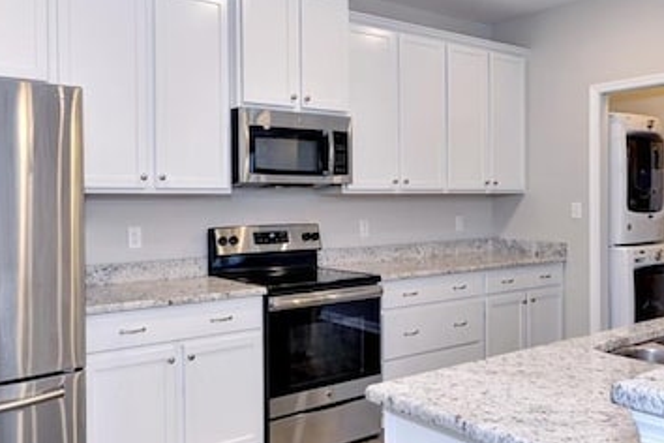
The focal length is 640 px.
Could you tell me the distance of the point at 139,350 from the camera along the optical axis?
8.72 feet

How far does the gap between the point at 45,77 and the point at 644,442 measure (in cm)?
260

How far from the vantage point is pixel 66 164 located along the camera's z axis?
229 cm

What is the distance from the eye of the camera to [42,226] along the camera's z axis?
7.26 ft

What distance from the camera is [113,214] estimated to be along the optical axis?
3187mm

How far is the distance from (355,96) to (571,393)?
2808 mm

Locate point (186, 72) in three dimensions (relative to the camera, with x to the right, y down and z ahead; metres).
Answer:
(-0.70, -0.72, 3.10)

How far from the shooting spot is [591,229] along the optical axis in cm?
444

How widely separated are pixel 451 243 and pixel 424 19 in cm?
161

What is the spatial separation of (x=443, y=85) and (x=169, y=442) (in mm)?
2801

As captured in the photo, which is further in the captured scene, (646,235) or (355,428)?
(646,235)

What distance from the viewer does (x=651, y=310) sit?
4.83m

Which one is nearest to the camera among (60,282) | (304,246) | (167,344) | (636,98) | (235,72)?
(60,282)

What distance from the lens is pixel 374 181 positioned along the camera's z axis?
12.9 feet

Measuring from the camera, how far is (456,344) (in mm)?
3976

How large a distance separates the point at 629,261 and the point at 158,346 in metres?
3.37

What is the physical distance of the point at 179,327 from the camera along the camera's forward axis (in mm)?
2771

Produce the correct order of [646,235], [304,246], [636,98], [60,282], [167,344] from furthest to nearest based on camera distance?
[636,98] > [646,235] > [304,246] > [167,344] > [60,282]

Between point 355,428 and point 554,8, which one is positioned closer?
point 355,428

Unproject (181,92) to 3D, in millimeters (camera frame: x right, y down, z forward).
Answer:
(-727, -614, 3083)

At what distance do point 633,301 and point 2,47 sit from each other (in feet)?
13.7

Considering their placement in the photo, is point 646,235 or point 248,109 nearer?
point 248,109

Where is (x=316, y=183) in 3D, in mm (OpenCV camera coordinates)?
(-91, -208, 3534)
